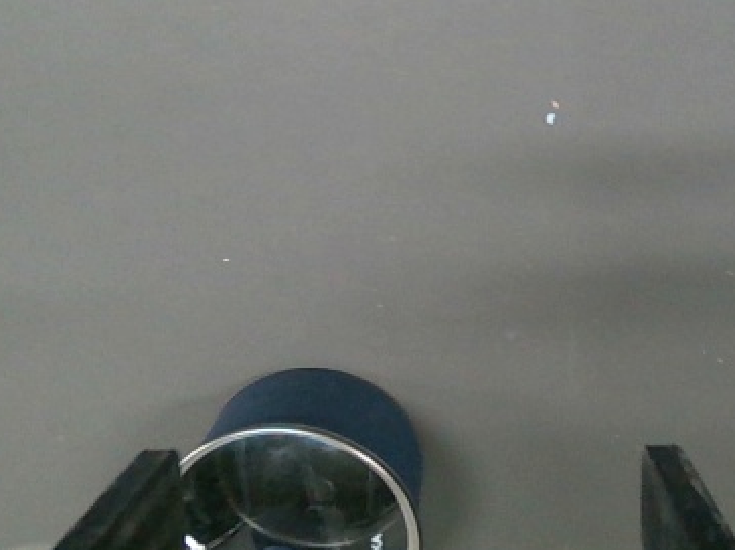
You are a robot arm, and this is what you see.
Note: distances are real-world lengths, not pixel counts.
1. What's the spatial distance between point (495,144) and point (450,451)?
23.3 centimeters.
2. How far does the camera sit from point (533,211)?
51.0 centimeters.
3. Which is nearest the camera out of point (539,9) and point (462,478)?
Point (539,9).
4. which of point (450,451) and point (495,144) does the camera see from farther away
Point (450,451).
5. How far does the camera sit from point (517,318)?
54.1 centimeters.
